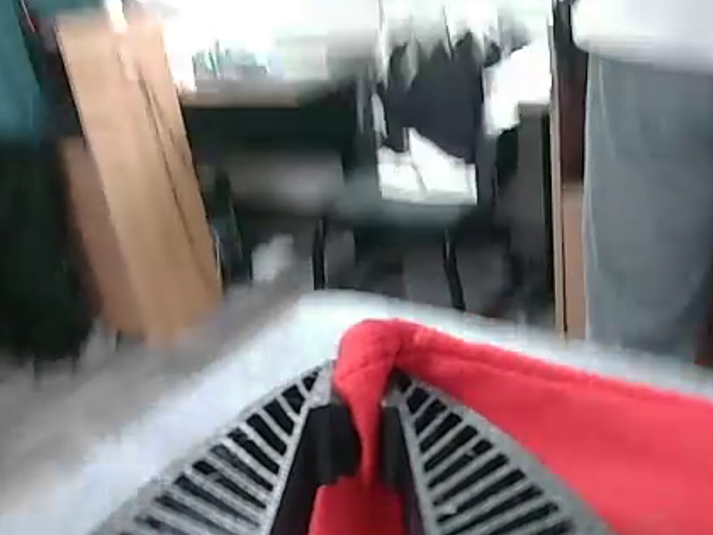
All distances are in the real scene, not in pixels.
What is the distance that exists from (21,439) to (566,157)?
1.476 metres

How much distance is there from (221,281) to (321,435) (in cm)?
246.6

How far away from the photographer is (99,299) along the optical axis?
2338mm

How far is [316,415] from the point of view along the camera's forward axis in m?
0.115

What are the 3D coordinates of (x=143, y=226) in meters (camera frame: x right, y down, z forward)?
(-0.597, -0.115, 2.196)

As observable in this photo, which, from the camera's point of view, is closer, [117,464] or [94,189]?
[117,464]

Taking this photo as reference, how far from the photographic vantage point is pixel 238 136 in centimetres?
238.5

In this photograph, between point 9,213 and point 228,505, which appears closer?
point 228,505

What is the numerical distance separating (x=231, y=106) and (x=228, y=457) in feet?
7.668

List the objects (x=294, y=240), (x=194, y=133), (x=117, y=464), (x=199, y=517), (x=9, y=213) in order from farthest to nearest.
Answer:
(x=294, y=240)
(x=194, y=133)
(x=9, y=213)
(x=117, y=464)
(x=199, y=517)

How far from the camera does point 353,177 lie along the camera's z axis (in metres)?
2.178

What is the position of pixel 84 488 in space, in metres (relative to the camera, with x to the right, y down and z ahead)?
(-0.204, 0.165, 0.600)

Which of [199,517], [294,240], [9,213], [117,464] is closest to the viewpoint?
[199,517]

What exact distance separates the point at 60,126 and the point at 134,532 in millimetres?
2109

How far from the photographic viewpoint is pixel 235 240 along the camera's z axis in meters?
2.586

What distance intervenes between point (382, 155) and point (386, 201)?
0.623ft

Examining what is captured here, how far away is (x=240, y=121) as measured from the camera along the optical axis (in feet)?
7.808

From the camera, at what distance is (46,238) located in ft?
6.891

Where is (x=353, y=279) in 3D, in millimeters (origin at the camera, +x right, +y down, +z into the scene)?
(-8, 37, 2448)

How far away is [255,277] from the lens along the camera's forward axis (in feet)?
8.356

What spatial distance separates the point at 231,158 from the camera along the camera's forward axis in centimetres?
246.7

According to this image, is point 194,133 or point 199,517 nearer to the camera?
point 199,517

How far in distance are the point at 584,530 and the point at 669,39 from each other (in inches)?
34.16
